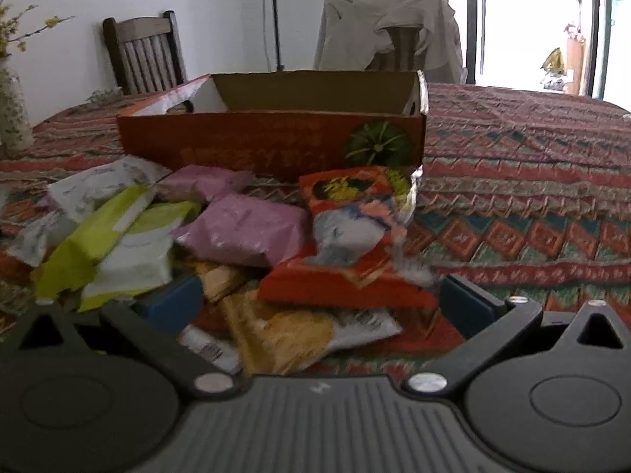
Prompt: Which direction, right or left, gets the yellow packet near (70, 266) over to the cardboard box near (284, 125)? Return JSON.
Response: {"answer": "right"}

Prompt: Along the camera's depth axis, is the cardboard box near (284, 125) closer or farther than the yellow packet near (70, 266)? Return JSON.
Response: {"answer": "farther"}

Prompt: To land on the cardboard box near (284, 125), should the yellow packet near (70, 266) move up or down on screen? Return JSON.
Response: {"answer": "up"}

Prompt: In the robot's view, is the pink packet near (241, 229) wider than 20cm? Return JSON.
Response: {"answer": false}

